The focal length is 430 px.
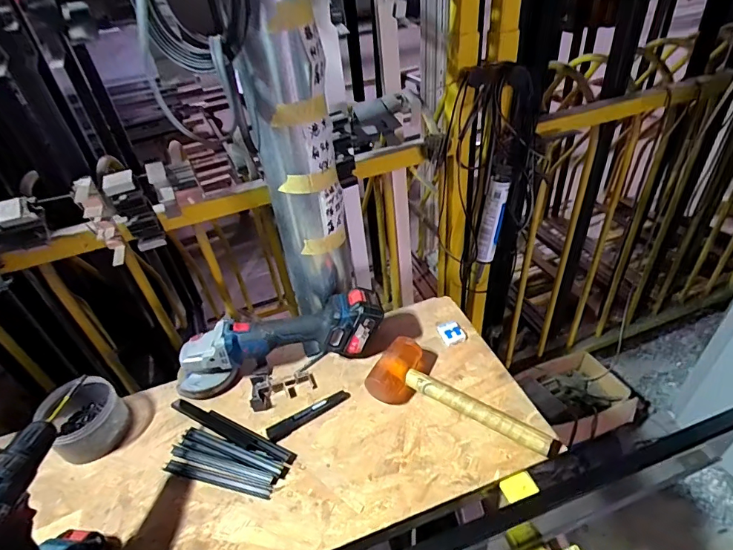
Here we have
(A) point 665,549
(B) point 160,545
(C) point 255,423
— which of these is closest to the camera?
(B) point 160,545

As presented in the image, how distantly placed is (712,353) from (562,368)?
535 millimetres

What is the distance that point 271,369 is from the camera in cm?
81.0

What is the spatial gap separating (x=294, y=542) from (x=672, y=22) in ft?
8.49

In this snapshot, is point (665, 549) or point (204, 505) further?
point (665, 549)

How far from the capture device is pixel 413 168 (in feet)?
5.00

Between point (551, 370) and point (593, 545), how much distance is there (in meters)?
0.57

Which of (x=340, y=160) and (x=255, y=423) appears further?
(x=340, y=160)

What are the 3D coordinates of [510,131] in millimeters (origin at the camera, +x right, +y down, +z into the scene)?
(309, -306, 931)

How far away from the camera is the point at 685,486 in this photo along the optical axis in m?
1.45

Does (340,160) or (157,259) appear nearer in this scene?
(340,160)

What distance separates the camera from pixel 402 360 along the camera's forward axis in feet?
2.35

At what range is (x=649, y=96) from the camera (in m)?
1.09

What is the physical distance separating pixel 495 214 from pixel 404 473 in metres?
0.64

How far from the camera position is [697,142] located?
4.212 ft

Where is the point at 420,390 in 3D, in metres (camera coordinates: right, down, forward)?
(0.087, 0.186, 0.704)

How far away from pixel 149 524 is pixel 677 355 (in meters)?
2.02

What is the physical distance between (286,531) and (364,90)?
134.5 centimetres

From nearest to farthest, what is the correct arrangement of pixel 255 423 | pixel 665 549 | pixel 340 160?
1. pixel 255 423
2. pixel 340 160
3. pixel 665 549

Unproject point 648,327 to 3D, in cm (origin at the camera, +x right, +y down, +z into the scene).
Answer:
(116.7, 21.8, 179.9)

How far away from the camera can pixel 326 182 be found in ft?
2.23

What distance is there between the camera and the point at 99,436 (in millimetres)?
705

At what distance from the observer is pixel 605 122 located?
3.590ft
